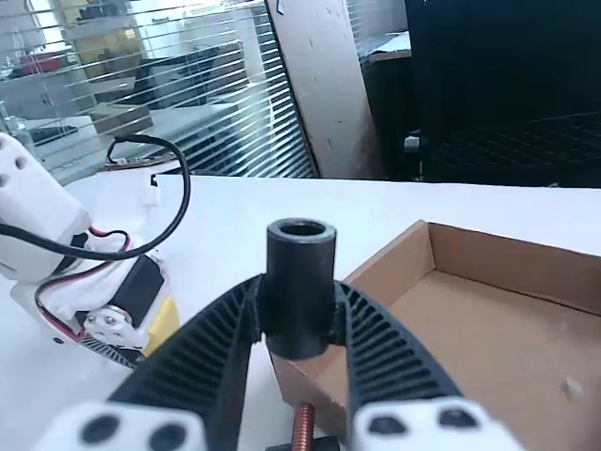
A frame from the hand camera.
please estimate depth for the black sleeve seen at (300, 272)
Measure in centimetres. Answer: 10.9 centimetres
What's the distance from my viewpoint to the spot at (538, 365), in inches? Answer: 8.7 inches
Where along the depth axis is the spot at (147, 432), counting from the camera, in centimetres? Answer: 7.0 centimetres
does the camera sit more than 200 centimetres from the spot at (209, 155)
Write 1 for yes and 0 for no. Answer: 0
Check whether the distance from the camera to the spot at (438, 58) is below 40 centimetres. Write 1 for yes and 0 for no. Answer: 0
